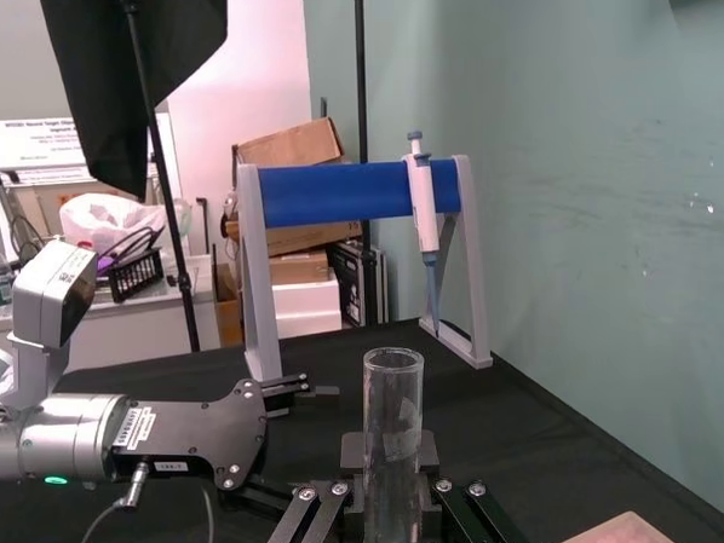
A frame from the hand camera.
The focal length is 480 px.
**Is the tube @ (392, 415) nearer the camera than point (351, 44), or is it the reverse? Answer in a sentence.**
Of point (351, 44) and the tube @ (392, 415), the one nearer the lens is the tube @ (392, 415).

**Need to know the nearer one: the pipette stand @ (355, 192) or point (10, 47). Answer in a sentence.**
From the camera's viewpoint, the closer of the pipette stand @ (355, 192) and point (10, 47) is the pipette stand @ (355, 192).

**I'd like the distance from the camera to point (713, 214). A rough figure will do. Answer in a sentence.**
The estimated depth of point (713, 214) from the camera is 0.6 meters.

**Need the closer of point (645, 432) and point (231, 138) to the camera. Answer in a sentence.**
Between point (645, 432) and point (231, 138), the one closer to the camera is point (645, 432).

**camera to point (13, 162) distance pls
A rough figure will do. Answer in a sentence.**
The distance between the lens and point (13, 162) is 2.3 meters.

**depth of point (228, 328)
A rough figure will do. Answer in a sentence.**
The picture puts point (228, 328) at a depth of 2.2 meters.

